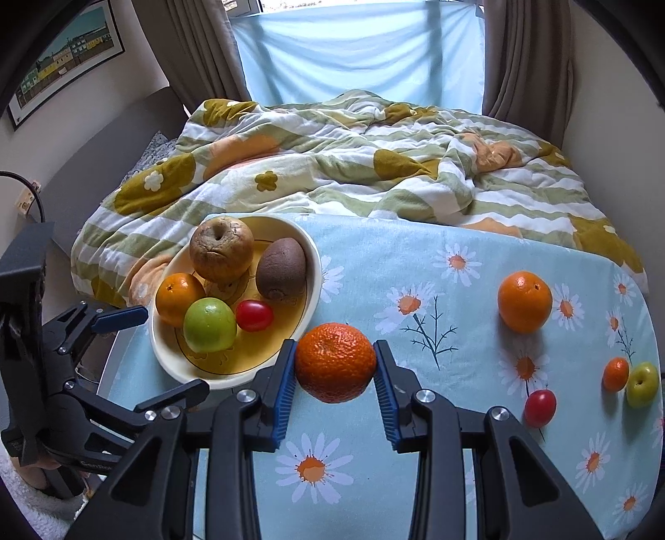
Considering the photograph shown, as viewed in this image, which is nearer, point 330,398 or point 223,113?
point 330,398

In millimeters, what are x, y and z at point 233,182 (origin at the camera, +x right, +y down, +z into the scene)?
(-282, -290, 646)

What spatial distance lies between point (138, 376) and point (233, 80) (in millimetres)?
1457

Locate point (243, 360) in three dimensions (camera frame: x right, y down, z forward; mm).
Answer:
(-82, 70, 217)

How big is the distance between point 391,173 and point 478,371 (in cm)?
54.5

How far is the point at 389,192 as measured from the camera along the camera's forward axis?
1.583 feet

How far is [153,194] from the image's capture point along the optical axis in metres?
0.669

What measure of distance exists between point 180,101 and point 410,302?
1.703m

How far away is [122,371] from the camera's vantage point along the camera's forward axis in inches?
8.65

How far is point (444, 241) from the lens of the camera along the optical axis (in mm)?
264

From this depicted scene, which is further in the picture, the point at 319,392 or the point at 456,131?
the point at 456,131

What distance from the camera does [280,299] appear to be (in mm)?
231

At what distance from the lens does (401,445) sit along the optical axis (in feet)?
0.210

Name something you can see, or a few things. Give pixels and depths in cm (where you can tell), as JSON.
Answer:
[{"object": "small green apple", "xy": [642, 384]}, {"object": "cherry tomato", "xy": [539, 408]}, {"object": "cream bowl", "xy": [314, 266], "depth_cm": 22.8}, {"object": "small mandarin", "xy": [616, 374]}, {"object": "rumpled quilt", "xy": [353, 166], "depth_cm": 62.2}, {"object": "daisy tablecloth", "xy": [374, 471], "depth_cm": 15.8}]

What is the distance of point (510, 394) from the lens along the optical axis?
168 millimetres

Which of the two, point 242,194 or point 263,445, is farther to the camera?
point 242,194

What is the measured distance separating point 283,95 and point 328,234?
4.591 ft

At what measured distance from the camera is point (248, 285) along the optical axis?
0.865ft
